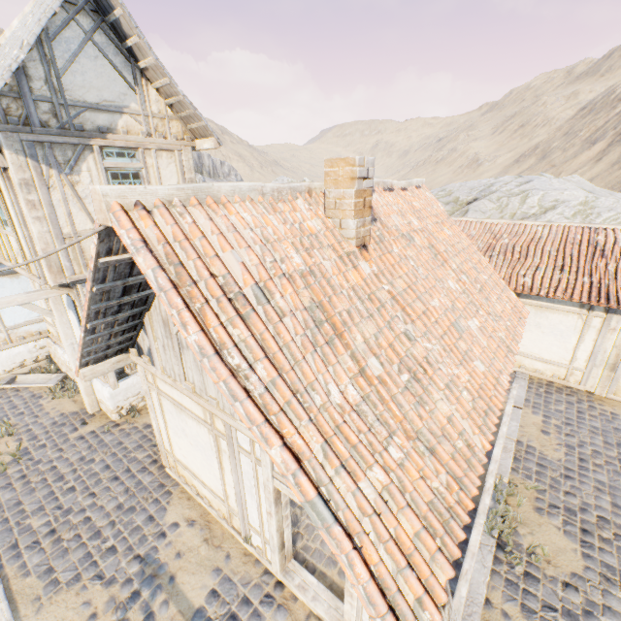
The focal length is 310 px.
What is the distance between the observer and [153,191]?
2.87m

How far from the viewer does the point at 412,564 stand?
8.36ft

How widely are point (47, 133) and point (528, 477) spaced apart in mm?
12504

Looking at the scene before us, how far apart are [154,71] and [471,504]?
10100 millimetres

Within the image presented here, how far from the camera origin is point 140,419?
866 centimetres

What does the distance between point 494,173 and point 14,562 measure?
77.6 m

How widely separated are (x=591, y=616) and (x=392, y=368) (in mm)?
5200

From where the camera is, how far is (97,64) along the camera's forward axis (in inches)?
266

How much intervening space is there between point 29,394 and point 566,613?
1382 cm

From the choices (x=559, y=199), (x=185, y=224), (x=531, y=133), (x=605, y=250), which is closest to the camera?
(x=185, y=224)

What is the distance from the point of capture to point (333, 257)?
411 centimetres

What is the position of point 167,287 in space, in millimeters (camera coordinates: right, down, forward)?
(-1152, -184, 2500)

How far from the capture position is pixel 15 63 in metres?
5.23

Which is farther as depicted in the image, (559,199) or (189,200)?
(559,199)

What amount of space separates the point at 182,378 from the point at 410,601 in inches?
150

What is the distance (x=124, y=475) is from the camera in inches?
276

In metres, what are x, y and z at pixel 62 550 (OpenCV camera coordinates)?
(-4.47, 4.33, 5.60)

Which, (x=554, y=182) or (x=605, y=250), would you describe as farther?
(x=554, y=182)

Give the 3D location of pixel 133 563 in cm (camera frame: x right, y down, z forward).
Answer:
(-308, 439, 539)

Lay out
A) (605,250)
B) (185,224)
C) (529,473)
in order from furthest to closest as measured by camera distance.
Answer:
(605,250)
(529,473)
(185,224)

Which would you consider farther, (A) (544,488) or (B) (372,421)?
(A) (544,488)

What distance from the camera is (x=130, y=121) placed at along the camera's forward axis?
7492 millimetres

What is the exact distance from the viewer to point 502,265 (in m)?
9.95
